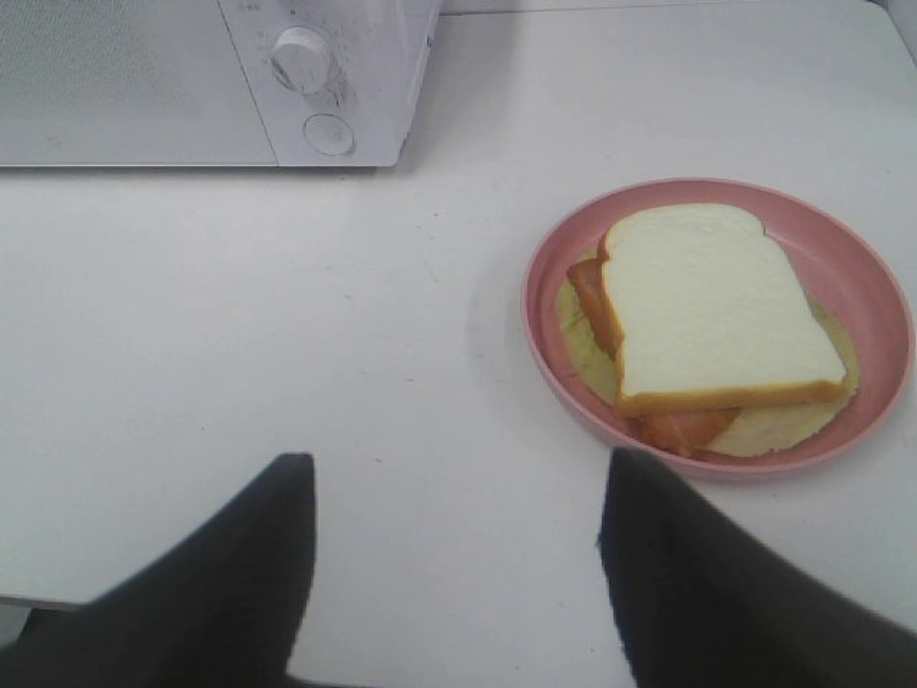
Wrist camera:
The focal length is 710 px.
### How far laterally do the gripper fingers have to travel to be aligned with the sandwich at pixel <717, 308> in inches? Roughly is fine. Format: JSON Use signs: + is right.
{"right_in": 6}

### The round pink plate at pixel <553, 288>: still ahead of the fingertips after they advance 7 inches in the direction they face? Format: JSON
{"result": true}

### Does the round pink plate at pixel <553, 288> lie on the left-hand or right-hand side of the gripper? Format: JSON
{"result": "right"}

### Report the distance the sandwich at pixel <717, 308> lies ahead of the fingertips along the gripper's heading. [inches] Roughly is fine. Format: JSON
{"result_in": 10}

